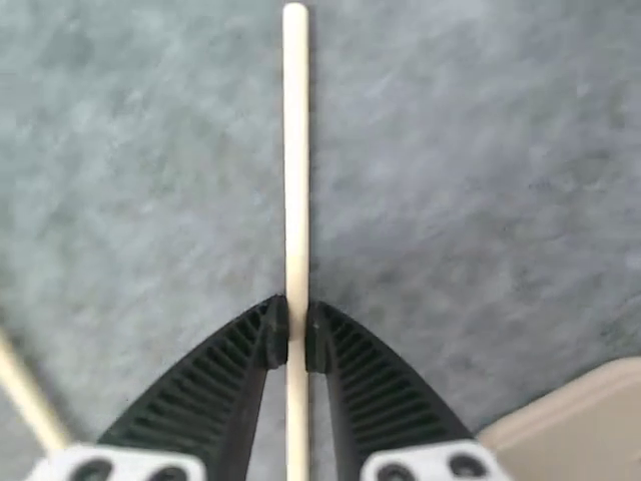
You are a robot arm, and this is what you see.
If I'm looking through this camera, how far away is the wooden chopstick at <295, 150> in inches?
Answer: 4.3 in
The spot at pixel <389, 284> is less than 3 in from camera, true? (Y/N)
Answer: N
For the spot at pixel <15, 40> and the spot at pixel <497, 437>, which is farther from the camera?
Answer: the spot at pixel <497, 437>
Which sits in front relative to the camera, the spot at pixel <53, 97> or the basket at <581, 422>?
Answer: the spot at pixel <53, 97>
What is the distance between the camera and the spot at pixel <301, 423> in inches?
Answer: 5.0 in
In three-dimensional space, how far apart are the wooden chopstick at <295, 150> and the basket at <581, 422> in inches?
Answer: 4.3 in
